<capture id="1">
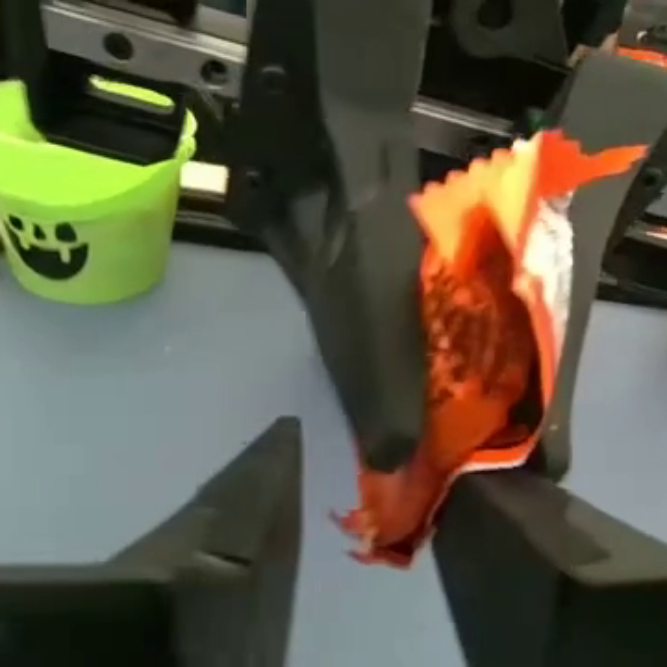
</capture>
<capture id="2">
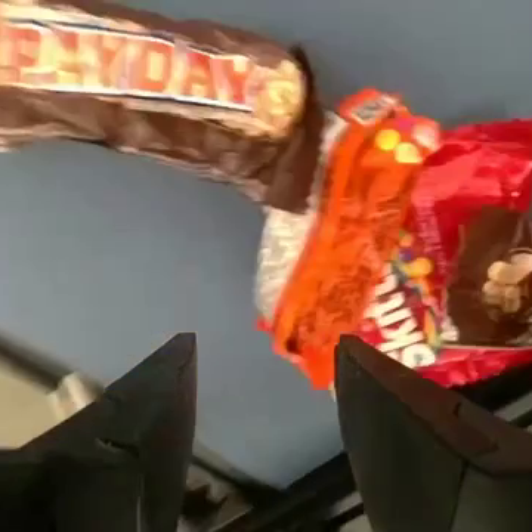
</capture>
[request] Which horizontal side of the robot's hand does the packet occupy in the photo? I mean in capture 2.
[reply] left
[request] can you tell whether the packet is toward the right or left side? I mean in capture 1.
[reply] right
